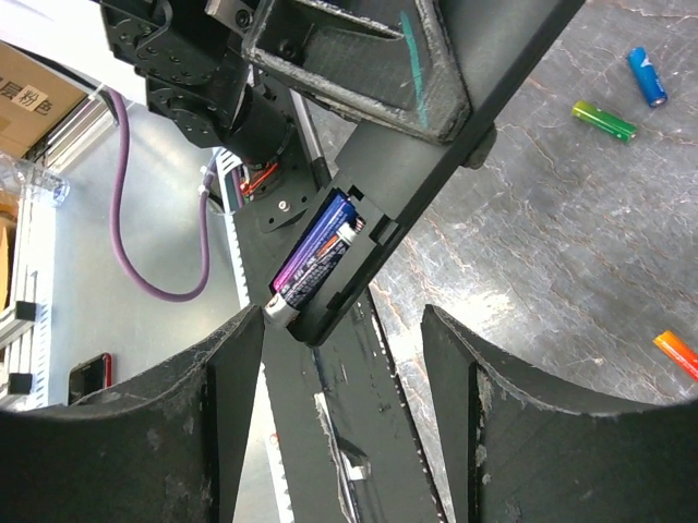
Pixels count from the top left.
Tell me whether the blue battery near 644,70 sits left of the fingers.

No

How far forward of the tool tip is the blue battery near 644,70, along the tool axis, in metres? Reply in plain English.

For the fingertips to be even with the blue battery near 644,70, the arm must advance 0.18m.

